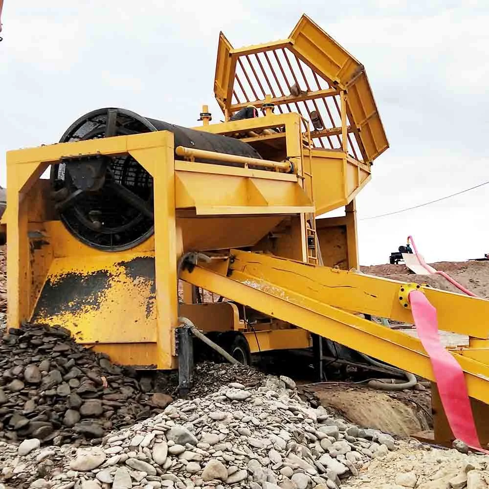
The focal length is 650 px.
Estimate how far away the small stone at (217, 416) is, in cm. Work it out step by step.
Endpoints: (208, 416), (227, 416)
Actual size ≈ 9.4 cm
Apparent size = 227 − 208 = 19 px
Depth = focal length × actual size / apparent size = 650 × 9.4 / 19 = 321.6 cm
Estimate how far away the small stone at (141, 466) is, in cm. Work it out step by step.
Endpoints: (126, 461), (156, 473)
Actual size ≈ 14.4 cm
Apparent size = √((156 − 126)² + (473 − 461)²) = 32 px
Depth = focal length × actual size / apparent size = 650 × 14.4 / 32 = 292.5 cm
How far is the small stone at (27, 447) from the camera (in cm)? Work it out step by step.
Endpoints: (17, 452), (39, 440)
Actual size ≈ 12.2 cm
Apparent size = √((39 − 17)² + (452 − 440)²) = 25 px
Depth = focal length × actual size / apparent size = 650 × 12.2 / 25 = 317.2 cm
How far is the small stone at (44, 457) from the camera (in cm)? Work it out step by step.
Endpoints: (35, 460), (54, 450)
Actual size ≈ 10.1 cm
Apparent size = √((54 − 35)² + (460 − 450)²) = 21 px
Depth = focal length × actual size / apparent size = 650 × 10.1 / 21 = 312.6 cm
